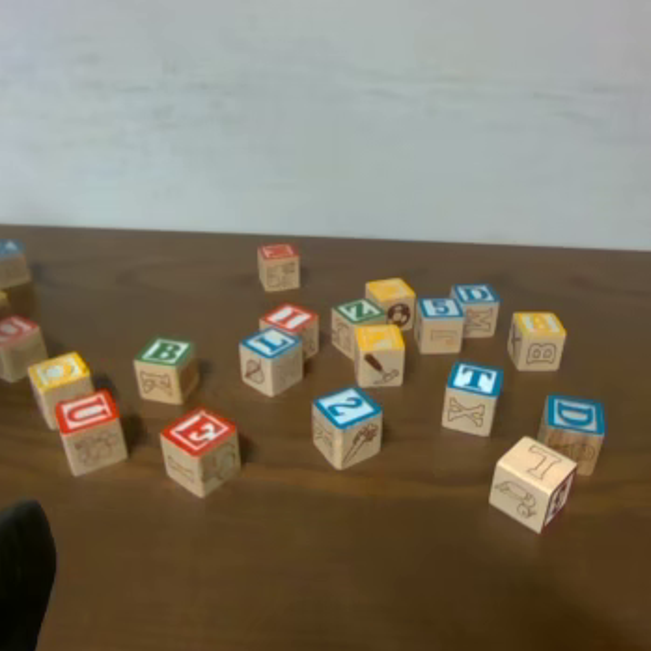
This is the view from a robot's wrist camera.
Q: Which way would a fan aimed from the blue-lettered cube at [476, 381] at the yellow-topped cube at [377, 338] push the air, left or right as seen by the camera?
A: Left.
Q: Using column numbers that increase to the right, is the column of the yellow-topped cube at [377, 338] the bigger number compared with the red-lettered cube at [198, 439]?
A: Yes.
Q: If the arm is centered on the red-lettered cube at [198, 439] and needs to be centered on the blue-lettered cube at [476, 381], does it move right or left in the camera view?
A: Right.
